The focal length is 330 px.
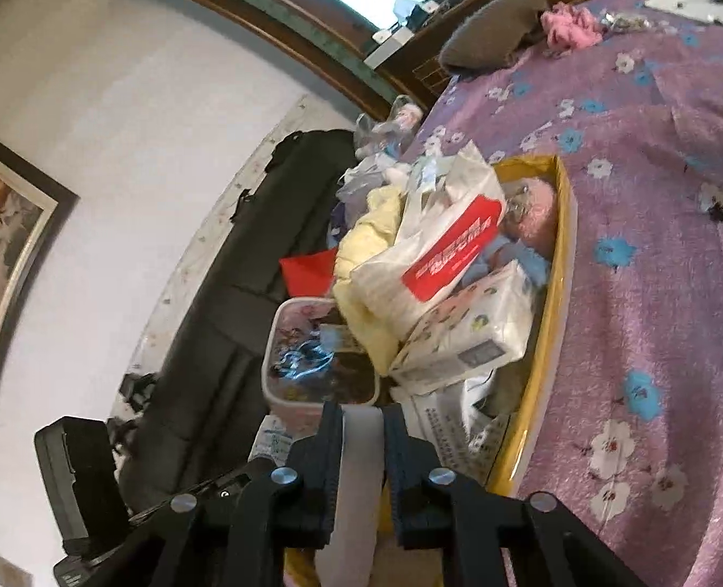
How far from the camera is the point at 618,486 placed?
9.1 cm

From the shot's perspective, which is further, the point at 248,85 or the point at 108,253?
the point at 248,85

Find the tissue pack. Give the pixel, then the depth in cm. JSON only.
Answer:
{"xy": [467, 327], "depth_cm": 13.3}

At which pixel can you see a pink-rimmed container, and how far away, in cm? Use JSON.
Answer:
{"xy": [304, 354], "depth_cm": 19.7}

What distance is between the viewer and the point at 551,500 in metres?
0.059

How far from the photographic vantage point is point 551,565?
40 millimetres

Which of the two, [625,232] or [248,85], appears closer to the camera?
[625,232]

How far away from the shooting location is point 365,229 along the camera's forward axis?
0.854 feet

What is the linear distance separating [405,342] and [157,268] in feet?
4.308

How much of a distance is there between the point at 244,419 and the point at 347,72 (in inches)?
62.76

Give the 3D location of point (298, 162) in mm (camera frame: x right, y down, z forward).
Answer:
(-257, -549, 1301)

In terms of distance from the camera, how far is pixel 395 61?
1134 mm

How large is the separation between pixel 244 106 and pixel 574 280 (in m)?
1.676

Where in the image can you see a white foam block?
(359, 479)

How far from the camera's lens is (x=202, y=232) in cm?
127.3

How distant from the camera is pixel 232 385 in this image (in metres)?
1.040

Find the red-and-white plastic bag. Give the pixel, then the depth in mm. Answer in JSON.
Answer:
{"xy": [435, 250], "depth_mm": 180}

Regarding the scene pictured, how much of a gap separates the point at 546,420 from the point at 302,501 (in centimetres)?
12.8

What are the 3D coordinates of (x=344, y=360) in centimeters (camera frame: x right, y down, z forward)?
(-1.0, 3.9, 19.4)

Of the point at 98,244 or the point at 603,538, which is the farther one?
the point at 98,244

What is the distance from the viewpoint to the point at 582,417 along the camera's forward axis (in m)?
0.124
